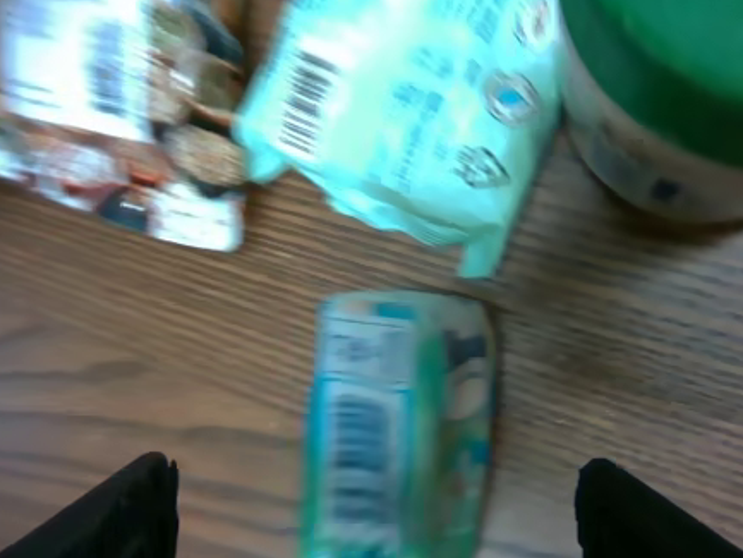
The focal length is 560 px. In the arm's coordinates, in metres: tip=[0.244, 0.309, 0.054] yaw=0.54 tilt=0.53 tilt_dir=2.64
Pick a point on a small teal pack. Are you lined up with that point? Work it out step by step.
Small teal pack: pixel (397, 438)
Where the gripper would land: (402, 471)
Error right in the picture ~ -0.001 m
Error up in the picture ~ 0.006 m
Picture right, in the arm's axes = (cos(yaw), sin(yaw)) = (cos(0.54), sin(0.54)) = (0.858, 0.514)
Picture up, in the arm's axes = (-sin(yaw), cos(yaw)) = (-0.514, 0.858)
Move = error right * picture right + error up * picture up = -0.001 * (0.858, 0.514) + 0.006 * (-0.514, 0.858) = (-0.004, 0.005) m
New position = tip + move = (0.244, 0.309) + (-0.004, 0.005) = (0.240, 0.314) m
Distance to move = sqrt((-0.004)**2 + 0.005**2) = 0.006 m
Lined up (within 0.02 m)? 0.006 < 0.02, so yes
